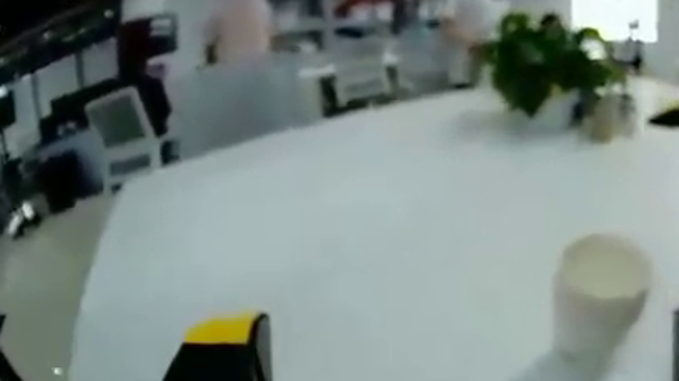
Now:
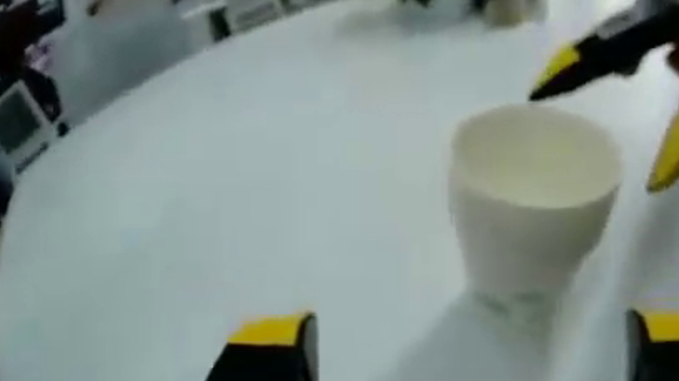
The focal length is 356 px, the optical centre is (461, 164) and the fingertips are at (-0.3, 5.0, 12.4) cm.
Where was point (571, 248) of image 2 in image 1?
[618, 319]
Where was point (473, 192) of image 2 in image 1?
[565, 277]
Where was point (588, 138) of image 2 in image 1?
[638, 258]
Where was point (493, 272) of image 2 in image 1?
[571, 334]
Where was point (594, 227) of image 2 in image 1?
[635, 310]
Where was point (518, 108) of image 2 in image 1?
[600, 233]
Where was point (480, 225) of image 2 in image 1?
[566, 299]
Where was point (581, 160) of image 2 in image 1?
[629, 268]
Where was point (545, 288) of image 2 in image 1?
[600, 346]
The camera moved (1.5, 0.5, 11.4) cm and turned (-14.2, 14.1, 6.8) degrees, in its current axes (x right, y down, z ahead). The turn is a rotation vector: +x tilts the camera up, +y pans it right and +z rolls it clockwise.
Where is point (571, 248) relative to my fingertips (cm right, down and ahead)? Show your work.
Same point in image 1: (618, 319)
Lens distortion: too large to triangulate
Depth by eye ≈ 13.4 cm
Right of the camera ≈ 4.4 cm
Down from the camera ≈ 3.3 cm
From the fingertips = (right, down, depth) − fingertips = (4.4, 3.3, 13.4) − (-0.3, 5.0, 12.4) = (4.7, -1.7, 1.0) cm
Between the fingers? maybe
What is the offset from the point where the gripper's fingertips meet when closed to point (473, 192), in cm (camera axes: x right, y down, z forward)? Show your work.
Same point in image 1: (565, 277)
Lens distortion: too large to triangulate
Depth by eye ≈ 13.3 cm
Right of the camera = (x − centre x) × depth ÷ focal length = (473 − 461) × 13.3 ÷ 356 = 0.4 cm
Down from the camera = (y − centre y) × depth ÷ focal length = (192 − 164) × 13.3 ÷ 356 = 1.0 cm
From the fingertips = (right, down, depth) − fingertips = (0.4, 1.0, 13.3) − (-0.3, 5.0, 12.4) = (0.7, -4.0, 0.9) cm
Between the fingers? no
